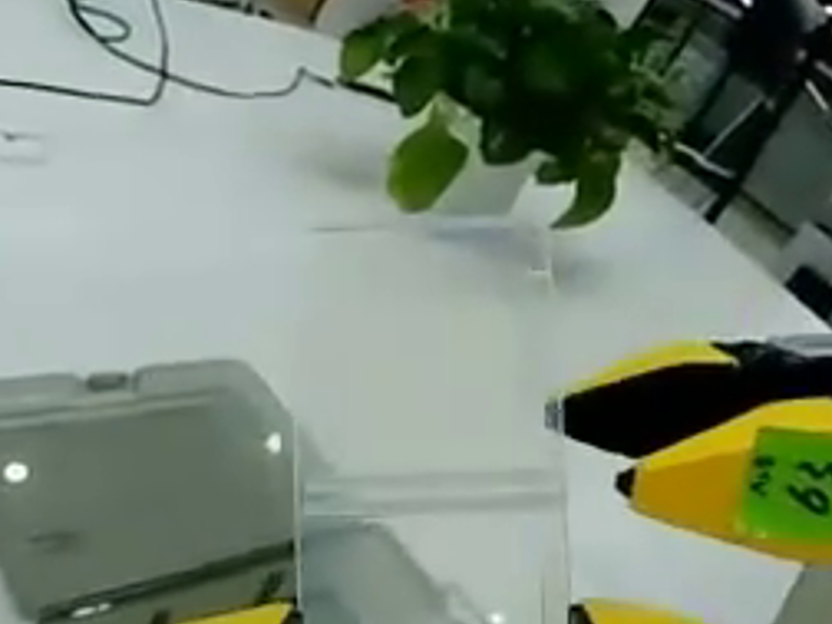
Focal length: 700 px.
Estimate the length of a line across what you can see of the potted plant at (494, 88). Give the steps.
Actual span: about 28.2 cm
Endpoints: (419, 13), (608, 202)
Apparent span = sqrt((608 - 419)^2 + (202 - 13)^2) = 267 px
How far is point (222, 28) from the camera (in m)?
1.014
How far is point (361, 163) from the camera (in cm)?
79.6
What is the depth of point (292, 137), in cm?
75.7
